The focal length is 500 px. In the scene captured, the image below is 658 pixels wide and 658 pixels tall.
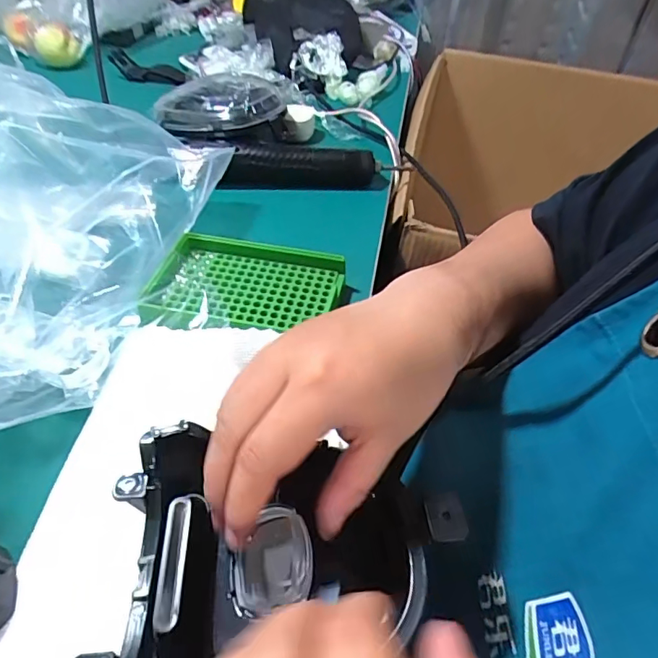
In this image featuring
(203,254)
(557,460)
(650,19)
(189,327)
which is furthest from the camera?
(650,19)

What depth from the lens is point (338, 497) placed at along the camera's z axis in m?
0.218

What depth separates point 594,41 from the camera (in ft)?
3.183

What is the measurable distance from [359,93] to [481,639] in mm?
621

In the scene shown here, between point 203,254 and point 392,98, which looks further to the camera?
point 392,98

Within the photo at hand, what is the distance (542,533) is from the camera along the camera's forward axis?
0.226 meters

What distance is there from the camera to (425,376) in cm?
22.0

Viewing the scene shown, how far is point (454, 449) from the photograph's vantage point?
0.895ft

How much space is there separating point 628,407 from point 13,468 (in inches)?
12.98

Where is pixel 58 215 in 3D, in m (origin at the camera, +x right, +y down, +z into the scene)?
(-0.243, -0.102, 0.451)

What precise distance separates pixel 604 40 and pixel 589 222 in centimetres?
90.7

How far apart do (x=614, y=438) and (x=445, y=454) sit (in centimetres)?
9.0

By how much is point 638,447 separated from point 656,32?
1.091 m

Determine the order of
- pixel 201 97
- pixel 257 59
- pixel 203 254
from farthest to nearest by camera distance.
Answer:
pixel 257 59, pixel 201 97, pixel 203 254

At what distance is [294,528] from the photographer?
0.743 ft

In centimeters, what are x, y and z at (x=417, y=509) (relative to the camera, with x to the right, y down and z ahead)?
(4.7, 9.7, 27.0)

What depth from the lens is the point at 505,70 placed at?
0.841 metres

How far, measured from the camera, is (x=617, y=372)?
213 mm

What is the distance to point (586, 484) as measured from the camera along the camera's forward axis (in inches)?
8.44

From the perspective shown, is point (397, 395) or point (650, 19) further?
point (650, 19)

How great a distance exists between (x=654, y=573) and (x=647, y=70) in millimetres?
1141

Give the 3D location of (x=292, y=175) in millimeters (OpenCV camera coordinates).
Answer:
(-37, -157, 515)

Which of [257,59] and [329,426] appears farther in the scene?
[257,59]
